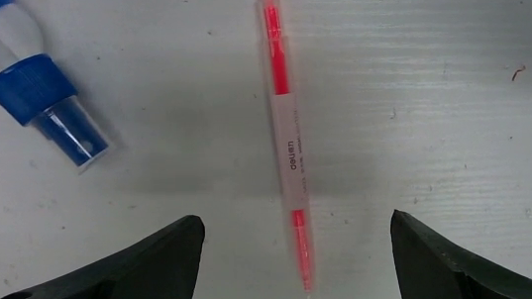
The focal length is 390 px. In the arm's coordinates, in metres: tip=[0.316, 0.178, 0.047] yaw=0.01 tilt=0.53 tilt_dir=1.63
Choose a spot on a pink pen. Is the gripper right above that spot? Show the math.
Pink pen: at (282, 99)
Spot straight below the gripper: (299, 198)
Gap right in the picture ≈ -0.005 m
Gap up in the picture ≈ 0.043 m
Picture right, in the arm's axes = (cos(yaw), sin(yaw)) = (cos(0.01), sin(0.01)) = (1.000, 0.010)
Picture up, in the arm's axes = (-sin(yaw), cos(yaw)) = (-0.010, 1.000)
Move = gap right · picture right + gap up · picture up = -0.005 · (1.000, 0.010) + 0.043 · (-0.010, 1.000) = (-0.005, 0.043) m
Goal = tip + move = (0.316, 0.178) + (-0.005, 0.043) = (0.311, 0.221) m
Length of the move = √((-0.005)² + 0.043²) = 0.043 m
Lined up (within 0.02 m)? 0.043 ≥ 0.02, so no
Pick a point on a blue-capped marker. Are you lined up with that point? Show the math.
Blue-capped marker: at (34, 90)
Spot straight below the gripper: (299, 198)
Gap right in the picture ≈ -0.086 m
Gap up in the picture ≈ 0.051 m
Picture right, in the arm's axes = (cos(yaw), sin(yaw)) = (cos(0.01), sin(0.01)) = (1.000, 0.010)
Picture up, in the arm's axes = (-sin(yaw), cos(yaw)) = (-0.010, 1.000)
Move = gap right · picture right + gap up · picture up = -0.086 · (1.000, 0.010) + 0.051 · (-0.010, 1.000) = (-0.087, 0.050) m
Goal = tip + move = (0.316, 0.178) + (-0.087, 0.050) = (0.229, 0.228) m
Length of the move = √((-0.087)² + 0.050²) = 0.100 m
Lined up (within 0.02 m)? 0.100 ≥ 0.02, so no
